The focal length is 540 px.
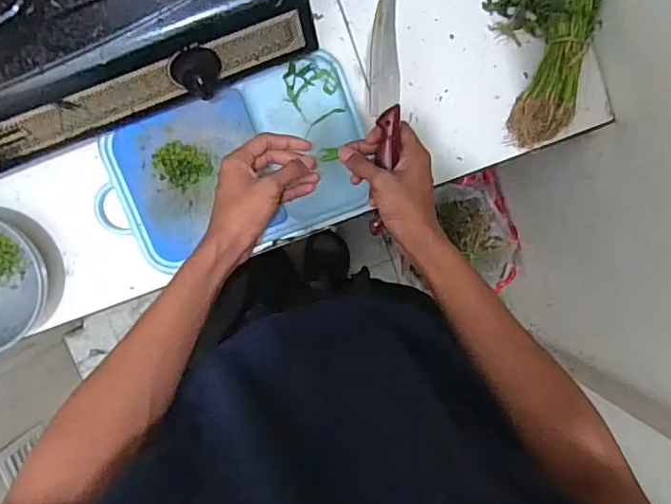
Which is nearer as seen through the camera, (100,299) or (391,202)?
(391,202)

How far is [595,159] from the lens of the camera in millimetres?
765

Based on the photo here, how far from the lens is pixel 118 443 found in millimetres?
391

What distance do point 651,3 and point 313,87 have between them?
38.6 cm

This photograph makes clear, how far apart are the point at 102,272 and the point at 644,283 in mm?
728

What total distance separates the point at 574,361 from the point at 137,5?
0.95 m

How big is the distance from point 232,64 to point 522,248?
79.0 centimetres

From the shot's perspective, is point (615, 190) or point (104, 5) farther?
point (615, 190)

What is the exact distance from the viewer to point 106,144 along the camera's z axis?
0.65 m

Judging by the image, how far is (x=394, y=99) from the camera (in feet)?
1.81

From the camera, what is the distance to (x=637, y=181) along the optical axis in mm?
686

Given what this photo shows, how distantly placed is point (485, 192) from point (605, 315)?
38.3cm

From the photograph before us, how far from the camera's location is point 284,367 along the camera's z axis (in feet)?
1.31

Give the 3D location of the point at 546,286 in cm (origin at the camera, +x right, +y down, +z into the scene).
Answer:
(44.6, 7.4, 111.2)

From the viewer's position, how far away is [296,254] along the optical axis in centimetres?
142.0

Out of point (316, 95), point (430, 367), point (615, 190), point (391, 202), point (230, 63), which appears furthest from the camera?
point (615, 190)

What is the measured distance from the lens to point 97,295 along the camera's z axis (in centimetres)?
68.6

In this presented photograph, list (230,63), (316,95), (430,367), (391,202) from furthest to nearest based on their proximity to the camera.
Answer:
1. (316,95)
2. (230,63)
3. (391,202)
4. (430,367)

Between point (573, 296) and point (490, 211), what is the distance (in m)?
0.25

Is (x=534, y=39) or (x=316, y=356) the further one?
(x=534, y=39)

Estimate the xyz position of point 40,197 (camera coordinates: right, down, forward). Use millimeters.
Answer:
(-357, -65, 672)

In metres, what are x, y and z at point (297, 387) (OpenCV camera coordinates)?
(-0.026, 0.095, 0.373)

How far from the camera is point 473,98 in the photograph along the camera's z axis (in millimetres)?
686
